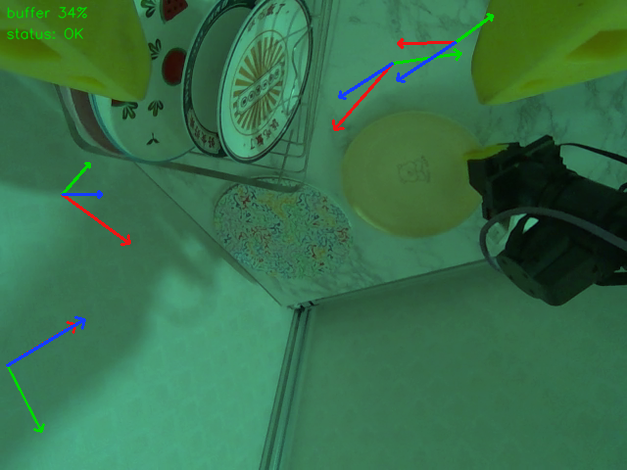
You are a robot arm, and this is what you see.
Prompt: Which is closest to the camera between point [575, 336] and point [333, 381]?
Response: point [575, 336]

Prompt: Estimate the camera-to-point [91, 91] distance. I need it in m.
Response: 0.082

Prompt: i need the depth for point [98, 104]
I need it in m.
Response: 0.344

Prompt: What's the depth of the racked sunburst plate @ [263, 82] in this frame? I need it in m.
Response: 0.418

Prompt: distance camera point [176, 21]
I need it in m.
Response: 0.385

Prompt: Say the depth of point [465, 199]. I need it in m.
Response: 0.561

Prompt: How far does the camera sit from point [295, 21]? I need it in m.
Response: 0.412

